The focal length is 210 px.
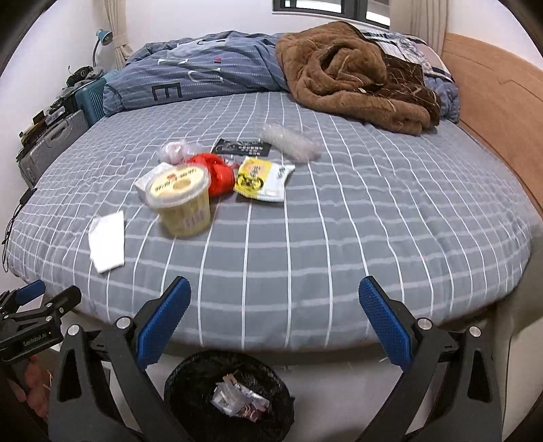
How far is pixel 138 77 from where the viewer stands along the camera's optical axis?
650 mm

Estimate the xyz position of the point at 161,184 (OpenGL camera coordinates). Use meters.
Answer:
(-0.147, 0.047, -0.233)

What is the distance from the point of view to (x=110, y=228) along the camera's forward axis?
0.245 m

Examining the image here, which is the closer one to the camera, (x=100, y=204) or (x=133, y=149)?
(x=100, y=204)

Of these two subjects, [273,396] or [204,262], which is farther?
[273,396]

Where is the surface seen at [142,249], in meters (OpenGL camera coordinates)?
(-0.184, -0.038, -0.241)

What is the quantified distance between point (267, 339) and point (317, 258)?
4.35 inches

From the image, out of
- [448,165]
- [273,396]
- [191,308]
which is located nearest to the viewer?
[191,308]

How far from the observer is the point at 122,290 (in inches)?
8.22

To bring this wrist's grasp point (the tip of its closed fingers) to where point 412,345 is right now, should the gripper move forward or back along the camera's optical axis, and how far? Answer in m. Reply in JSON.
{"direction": "back", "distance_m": 0.075}

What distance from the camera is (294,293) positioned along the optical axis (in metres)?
0.218

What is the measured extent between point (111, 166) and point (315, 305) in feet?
1.805

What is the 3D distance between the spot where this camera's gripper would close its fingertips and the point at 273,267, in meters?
0.105

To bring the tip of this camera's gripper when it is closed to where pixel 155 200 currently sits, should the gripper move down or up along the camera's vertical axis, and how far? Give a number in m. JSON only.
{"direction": "up", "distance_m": 0.061}

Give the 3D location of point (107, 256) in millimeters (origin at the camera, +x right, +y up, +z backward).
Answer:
(-239, -49, -221)

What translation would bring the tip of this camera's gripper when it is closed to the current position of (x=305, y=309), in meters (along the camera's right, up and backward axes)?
(0.030, -0.058, -0.082)

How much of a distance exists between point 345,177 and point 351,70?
20.93 inches

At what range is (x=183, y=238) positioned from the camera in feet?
0.834

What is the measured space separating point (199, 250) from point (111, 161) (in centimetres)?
42.9

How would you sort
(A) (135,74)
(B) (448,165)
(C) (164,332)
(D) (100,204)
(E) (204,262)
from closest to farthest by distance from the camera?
(C) (164,332) → (E) (204,262) → (D) (100,204) → (B) (448,165) → (A) (135,74)

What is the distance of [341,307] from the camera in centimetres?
21.2

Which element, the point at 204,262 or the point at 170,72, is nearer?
the point at 204,262

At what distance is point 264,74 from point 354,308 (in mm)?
886

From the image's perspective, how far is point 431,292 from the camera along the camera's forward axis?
0.691 feet

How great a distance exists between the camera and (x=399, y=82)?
0.656 metres

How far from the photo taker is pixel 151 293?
0.209m

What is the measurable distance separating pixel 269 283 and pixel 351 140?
0.405 meters
